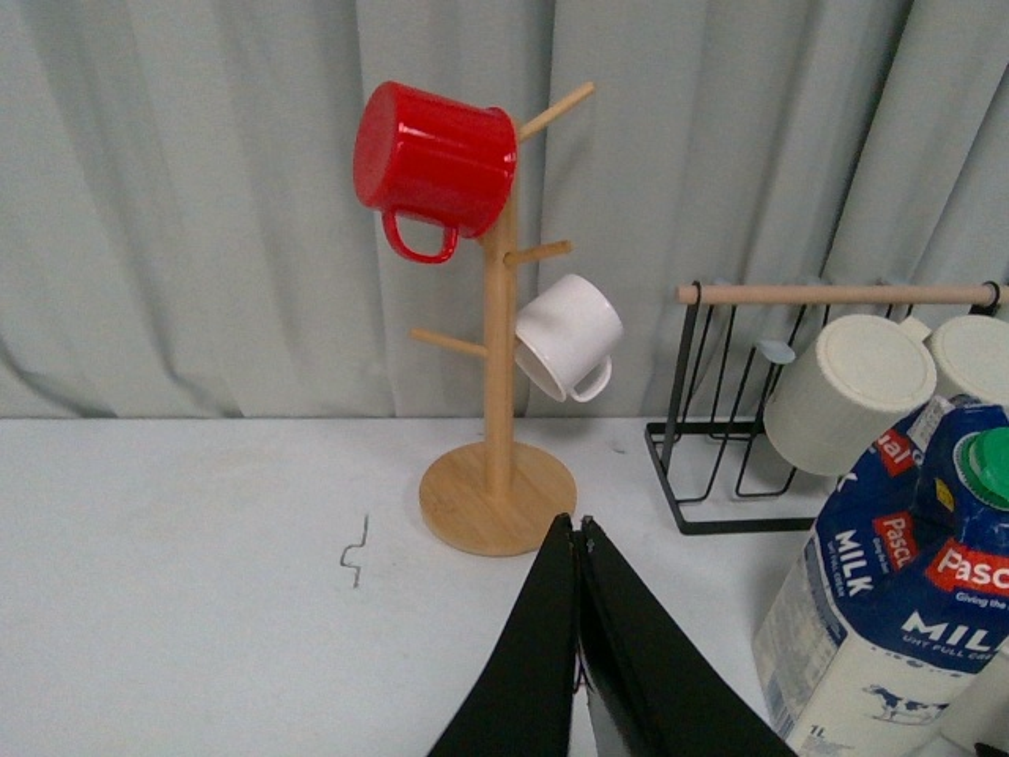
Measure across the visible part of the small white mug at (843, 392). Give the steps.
Physical span ~ 12.7 cm
Edge pixels: (779, 450), (921, 323)
Apparent span = sqrt((921 - 779)**2 + (450 - 323)**2) = 191 px
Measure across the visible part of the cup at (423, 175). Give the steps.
Physical span ~ 8.7 cm
Edge pixels: (354, 158), (507, 197)
Apparent span = sqrt((507 - 354)**2 + (197 - 158)**2) = 158 px
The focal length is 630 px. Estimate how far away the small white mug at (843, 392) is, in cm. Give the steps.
Distance from the camera = focal length * physical span / apparent span = 630 * 12.7 / 191 = 41.9 cm
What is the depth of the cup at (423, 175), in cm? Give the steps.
Distance from the camera = focal length * physical span / apparent span = 630 * 8.7 / 158 = 34.7 cm
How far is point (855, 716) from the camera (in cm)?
30.3
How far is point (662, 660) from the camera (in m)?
0.068
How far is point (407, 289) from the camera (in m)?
0.497
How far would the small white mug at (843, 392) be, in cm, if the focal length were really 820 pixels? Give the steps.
Distance from the camera = focal length * physical span / apparent span = 820 * 12.7 / 191 = 54.5 cm
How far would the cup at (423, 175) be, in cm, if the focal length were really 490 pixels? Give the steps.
Distance from the camera = focal length * physical span / apparent span = 490 * 8.7 / 158 = 27.0 cm
